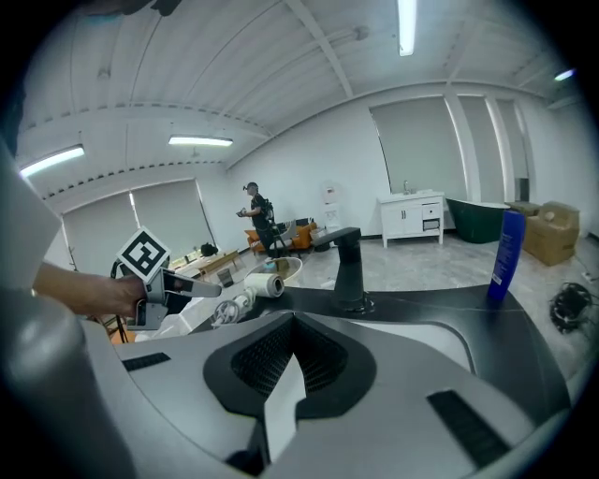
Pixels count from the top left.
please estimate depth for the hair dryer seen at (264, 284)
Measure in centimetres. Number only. 41.4
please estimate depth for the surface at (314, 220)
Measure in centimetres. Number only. 307.0
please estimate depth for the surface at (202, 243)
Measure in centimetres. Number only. 345.4
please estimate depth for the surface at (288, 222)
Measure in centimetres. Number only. 341.0
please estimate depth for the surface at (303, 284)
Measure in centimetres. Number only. 179.4
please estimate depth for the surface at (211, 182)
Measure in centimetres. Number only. 344.4
